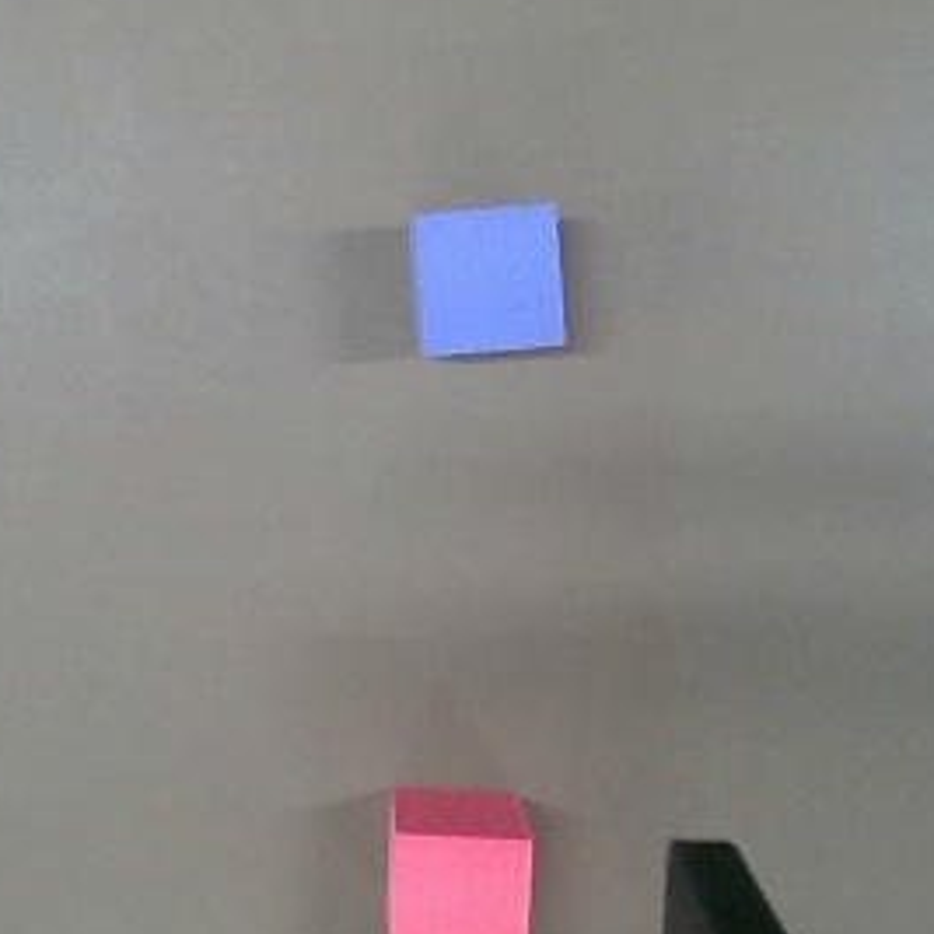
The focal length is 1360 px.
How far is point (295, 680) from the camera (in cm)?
64.9
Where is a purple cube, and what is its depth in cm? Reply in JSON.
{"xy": [491, 267], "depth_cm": 57.8}
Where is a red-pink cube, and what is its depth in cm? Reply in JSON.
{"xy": [460, 844], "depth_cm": 59.7}
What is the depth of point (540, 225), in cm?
57.6
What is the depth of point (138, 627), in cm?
64.7
